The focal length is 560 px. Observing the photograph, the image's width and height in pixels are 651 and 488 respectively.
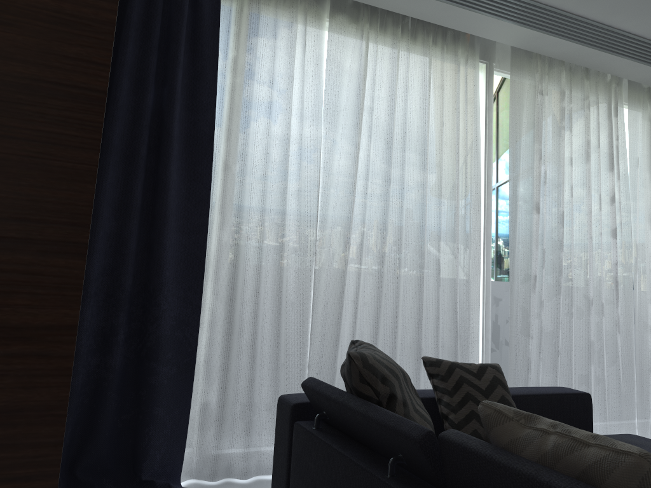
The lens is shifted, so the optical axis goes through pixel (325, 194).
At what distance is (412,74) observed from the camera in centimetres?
346

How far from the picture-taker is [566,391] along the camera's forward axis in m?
2.80

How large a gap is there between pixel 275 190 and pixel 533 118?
1842mm

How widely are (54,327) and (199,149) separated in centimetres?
187

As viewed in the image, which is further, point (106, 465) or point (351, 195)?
point (351, 195)

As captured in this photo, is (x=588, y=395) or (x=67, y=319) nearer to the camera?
(x=67, y=319)

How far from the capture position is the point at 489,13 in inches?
127

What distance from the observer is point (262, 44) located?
307 cm

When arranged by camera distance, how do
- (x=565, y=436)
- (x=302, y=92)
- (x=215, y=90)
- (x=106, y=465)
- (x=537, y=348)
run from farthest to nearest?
(x=537, y=348) → (x=302, y=92) → (x=215, y=90) → (x=106, y=465) → (x=565, y=436)

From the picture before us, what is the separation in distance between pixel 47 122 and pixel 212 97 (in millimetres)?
1864

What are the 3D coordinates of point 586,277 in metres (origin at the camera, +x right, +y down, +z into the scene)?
(1.72, 0.56, 3.71)

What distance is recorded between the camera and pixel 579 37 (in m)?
3.46

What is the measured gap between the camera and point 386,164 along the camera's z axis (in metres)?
3.22

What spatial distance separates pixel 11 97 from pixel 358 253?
2.32 m

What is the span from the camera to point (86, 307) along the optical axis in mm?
2406

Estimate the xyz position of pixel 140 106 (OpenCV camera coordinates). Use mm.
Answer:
(-871, -412, 2641)

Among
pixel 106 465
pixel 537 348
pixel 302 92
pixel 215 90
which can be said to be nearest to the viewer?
pixel 106 465

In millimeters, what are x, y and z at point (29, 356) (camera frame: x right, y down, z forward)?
(-488, 268, 927)

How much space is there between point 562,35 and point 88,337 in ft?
10.2

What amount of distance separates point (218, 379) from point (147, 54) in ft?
5.26

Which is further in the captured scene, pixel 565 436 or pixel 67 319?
pixel 565 436

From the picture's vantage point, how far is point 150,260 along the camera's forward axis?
261 cm

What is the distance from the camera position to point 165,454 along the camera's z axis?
2535mm
